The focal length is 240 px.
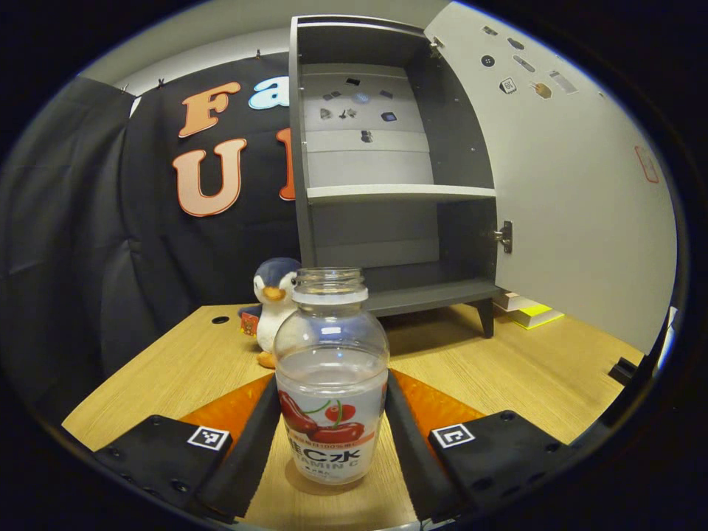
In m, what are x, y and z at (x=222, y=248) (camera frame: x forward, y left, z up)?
(0.767, 0.472, 0.070)

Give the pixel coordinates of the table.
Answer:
[522, 376]

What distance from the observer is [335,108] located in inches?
22.25

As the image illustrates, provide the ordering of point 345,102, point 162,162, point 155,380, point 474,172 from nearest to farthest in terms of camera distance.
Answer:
point 155,380, point 474,172, point 345,102, point 162,162

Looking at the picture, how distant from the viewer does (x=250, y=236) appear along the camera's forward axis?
0.77 m

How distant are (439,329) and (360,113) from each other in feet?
2.33

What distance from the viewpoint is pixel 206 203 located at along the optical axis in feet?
2.36

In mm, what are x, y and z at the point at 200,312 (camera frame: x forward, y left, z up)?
(712, 544, -190)

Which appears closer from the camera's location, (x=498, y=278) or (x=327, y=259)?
(x=498, y=278)

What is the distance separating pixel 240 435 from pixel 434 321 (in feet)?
1.88

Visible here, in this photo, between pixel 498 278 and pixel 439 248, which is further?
pixel 439 248

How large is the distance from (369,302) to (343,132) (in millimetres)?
529

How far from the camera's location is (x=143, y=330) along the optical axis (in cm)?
62.4

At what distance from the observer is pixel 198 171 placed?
2.247 feet

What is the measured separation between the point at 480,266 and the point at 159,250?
43.10 inches

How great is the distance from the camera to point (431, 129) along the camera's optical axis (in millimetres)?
563

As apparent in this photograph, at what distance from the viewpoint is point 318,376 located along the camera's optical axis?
0.325 ft

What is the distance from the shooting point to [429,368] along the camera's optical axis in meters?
0.38
